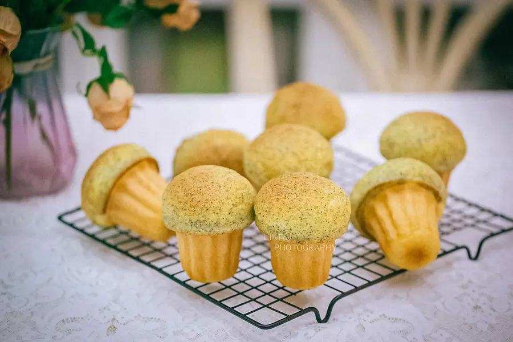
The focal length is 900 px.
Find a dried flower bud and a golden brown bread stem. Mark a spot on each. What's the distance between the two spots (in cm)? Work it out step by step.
Dried flower bud: at (111, 103), depth ≈ 72.6 cm
Golden brown bread stem: at (404, 224), depth ≈ 67.3 cm
Offset across the image ≈ 24.7 cm
Depth offset = 72.6 - 67.3 = 5.3 cm
Straight-line distance = √(offset across the image² + depth offset²) = √(24.7² + 5.3²) = 25.3 cm
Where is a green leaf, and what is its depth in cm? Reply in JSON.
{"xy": [105, 65], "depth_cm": 73.1}
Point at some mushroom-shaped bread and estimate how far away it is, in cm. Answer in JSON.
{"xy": [208, 219], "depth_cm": 64.0}
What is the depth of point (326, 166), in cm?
73.3
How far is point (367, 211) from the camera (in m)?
0.704
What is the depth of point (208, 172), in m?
0.664
